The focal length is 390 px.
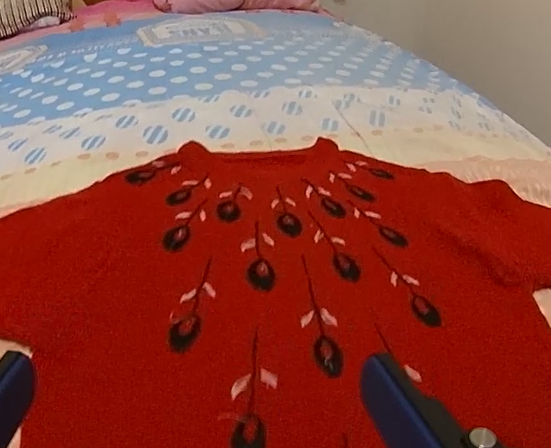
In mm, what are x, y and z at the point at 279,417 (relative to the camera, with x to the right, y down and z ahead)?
(6, 101, 189)

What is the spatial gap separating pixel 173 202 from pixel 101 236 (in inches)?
2.78

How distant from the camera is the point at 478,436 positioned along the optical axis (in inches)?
2.80

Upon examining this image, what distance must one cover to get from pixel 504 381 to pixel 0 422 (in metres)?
0.27

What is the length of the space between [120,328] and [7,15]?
1473mm

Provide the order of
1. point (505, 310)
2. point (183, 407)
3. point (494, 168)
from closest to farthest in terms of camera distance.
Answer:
point (183, 407) → point (505, 310) → point (494, 168)

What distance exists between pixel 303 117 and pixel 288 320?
1.047ft

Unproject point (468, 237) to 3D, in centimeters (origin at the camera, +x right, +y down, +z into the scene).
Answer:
(17.2, 0.9, 31.7)

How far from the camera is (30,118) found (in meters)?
0.48

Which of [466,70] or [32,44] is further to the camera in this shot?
[466,70]

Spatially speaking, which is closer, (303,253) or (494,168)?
(303,253)

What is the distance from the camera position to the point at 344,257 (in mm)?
292

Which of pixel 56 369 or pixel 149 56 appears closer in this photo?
pixel 56 369

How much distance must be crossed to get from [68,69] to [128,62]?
129mm

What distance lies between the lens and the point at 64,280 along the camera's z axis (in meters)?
0.25

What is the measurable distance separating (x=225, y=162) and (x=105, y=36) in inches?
29.95

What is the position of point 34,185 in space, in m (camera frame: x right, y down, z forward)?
(-0.247, -0.043, 0.349)

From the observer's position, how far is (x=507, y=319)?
0.818 feet

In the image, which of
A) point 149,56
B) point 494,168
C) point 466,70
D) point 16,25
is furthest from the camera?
point 466,70

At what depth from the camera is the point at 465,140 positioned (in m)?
0.49

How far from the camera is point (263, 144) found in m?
0.44

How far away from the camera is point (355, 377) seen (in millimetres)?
211

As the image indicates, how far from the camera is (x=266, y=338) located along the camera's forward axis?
0.23 metres
